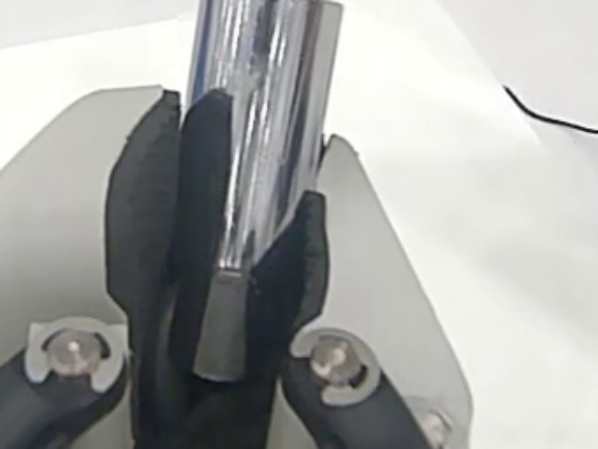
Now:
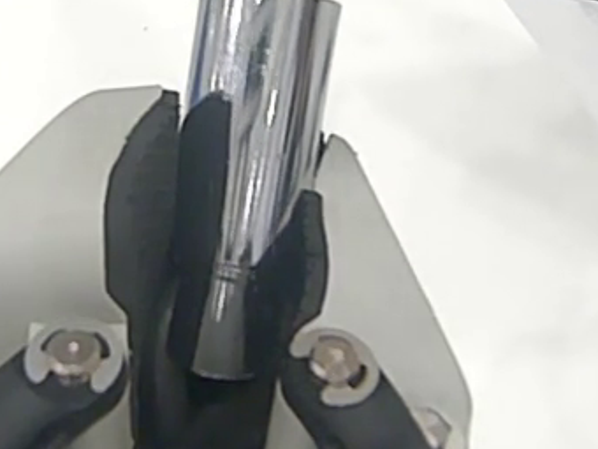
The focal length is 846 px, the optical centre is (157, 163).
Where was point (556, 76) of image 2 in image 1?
[560, 174]
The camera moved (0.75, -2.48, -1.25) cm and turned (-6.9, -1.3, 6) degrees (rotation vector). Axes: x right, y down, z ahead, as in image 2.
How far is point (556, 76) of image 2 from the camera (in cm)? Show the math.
In image 1: (560, 174)
Lens distortion: too large to triangulate
Depth ≈ 47.3 cm
